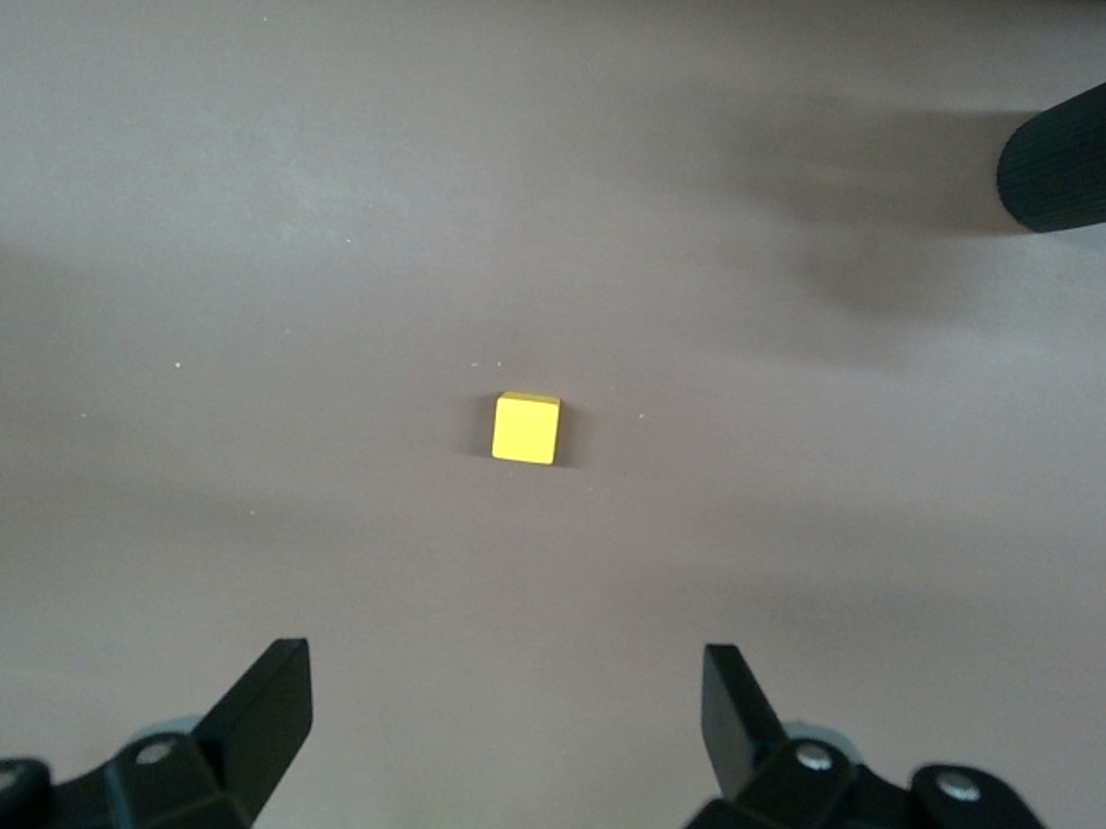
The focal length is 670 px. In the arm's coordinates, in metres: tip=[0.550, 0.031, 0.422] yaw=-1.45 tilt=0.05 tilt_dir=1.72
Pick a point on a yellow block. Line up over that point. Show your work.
Yellow block: pixel (527, 418)
Going straight down, the gripper lands at: (564, 427)
Error right in the image ≈ -0.027 m
Error up in the image ≈ 0.014 m
Image right, in the arm's axes = (cos(yaw), sin(yaw)) = (cos(-1.45), sin(-1.45)) = (0.121, -0.993)
Image up, in the arm's axes = (-sin(yaw), cos(yaw)) = (0.993, 0.121)
Move = error right × image right + error up × image up = -0.027 × (0.121, -0.993) + 0.014 × (0.993, 0.121) = (0.011, 0.029) m
New position = tip + move = (0.550, 0.031) + (0.011, 0.029) = (0.561, 0.060) m
Length of the move = √(0.011² + 0.029²) = 0.031 m
Lined up before the move (within 0.02 m)? 0.031 ≥ 0.02, so no
